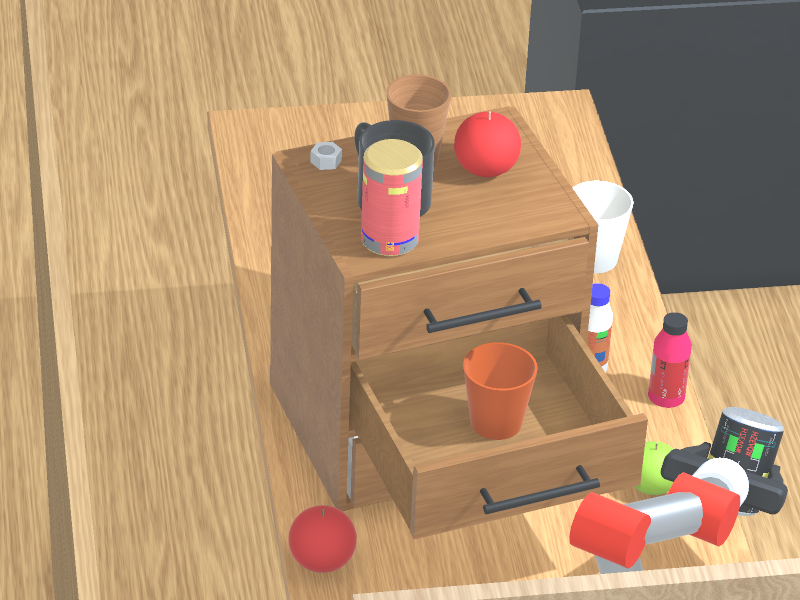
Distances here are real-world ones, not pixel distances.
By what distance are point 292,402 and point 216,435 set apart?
1350mm

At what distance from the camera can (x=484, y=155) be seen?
11.022ft

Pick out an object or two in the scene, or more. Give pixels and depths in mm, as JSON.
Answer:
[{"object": "bottle", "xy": [670, 362], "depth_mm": 3597}, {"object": "cup", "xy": [498, 388], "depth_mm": 3420}]

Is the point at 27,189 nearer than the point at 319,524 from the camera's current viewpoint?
No

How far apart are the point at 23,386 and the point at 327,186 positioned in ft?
5.65

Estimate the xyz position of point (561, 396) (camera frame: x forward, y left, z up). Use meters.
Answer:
(3.454, -0.193, -0.115)

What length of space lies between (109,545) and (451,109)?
102.2cm

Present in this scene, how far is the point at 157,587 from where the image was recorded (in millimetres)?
4613

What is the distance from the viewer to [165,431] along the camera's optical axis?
490.5 centimetres

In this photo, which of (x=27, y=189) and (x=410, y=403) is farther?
(x=27, y=189)

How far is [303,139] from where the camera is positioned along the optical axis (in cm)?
406.5

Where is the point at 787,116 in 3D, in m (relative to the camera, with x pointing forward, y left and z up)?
(5.025, -0.673, 0.319)

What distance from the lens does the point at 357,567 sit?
11.155ft

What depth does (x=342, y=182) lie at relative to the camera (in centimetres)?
338.8

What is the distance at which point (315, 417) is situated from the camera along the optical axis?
348.1 centimetres

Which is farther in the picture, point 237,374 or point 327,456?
point 237,374

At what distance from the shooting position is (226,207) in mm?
3936

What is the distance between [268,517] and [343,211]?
1.49m
